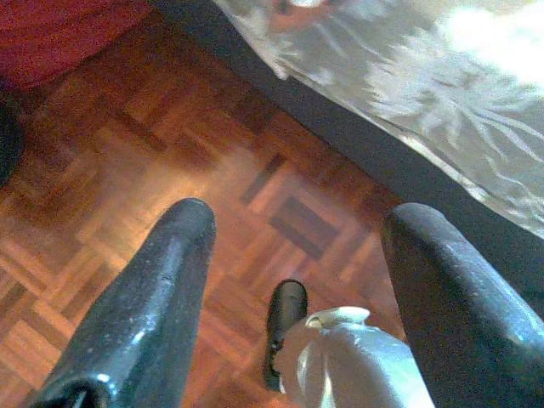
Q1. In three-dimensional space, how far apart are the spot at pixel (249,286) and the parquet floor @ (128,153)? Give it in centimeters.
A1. approx. 36.1 centimetres

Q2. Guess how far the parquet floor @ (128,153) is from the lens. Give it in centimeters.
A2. approx. 69.2 centimetres

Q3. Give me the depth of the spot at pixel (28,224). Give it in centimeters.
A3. approx. 67.4 centimetres

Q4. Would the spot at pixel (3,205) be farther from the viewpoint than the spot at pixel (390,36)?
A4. yes

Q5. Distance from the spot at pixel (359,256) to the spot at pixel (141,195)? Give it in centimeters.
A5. approx. 45.2 centimetres

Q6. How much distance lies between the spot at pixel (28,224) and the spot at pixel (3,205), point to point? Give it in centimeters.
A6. approx. 6.4 centimetres

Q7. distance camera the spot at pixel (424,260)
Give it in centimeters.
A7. approx. 7.6 centimetres

